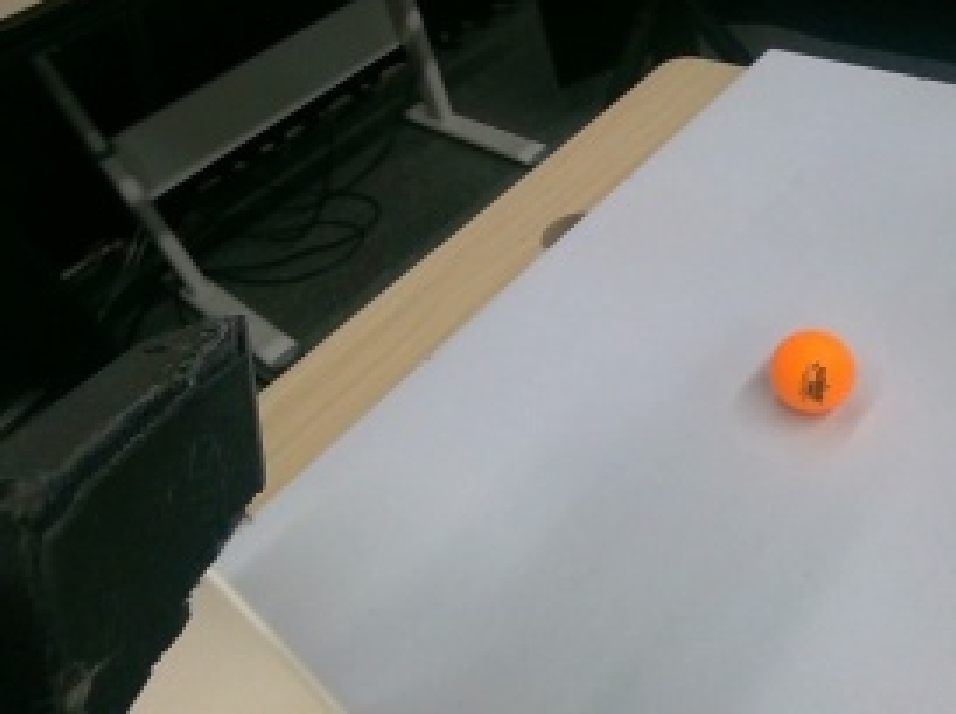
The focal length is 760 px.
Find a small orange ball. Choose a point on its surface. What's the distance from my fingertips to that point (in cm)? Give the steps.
Where the fingertips would meet: at (625, 344), depth ≈ 11.4 cm
Small orange ball: at (814, 369), depth ≈ 35.7 cm
Ahead = object depth − fingertip depth = 35.7 − 11.4 = 24.3 cm
Right of the fingertips ≈ 11.0 cm
Down from the fingertips ≈ 2.8 cm
Straight-line distance = √(ahead² + right² + down²) = √(24.3² + 11.0² + 2.8²) = 26.8 cm
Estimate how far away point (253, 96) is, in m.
1.657
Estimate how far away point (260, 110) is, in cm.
168.2
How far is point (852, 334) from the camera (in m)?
0.415
